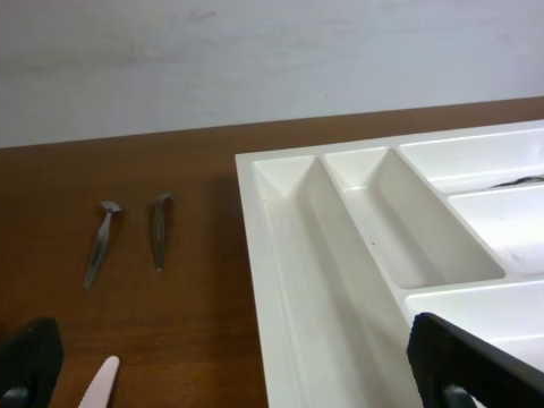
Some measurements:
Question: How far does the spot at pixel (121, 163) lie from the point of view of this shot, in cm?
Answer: 51.7

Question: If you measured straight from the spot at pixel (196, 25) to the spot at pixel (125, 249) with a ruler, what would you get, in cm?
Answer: 34.3

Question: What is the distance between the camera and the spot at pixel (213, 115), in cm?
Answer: 59.3

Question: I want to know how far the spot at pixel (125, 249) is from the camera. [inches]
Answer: 14.4

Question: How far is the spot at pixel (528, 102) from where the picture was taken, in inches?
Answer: 24.4

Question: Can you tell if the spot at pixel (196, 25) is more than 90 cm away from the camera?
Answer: No.

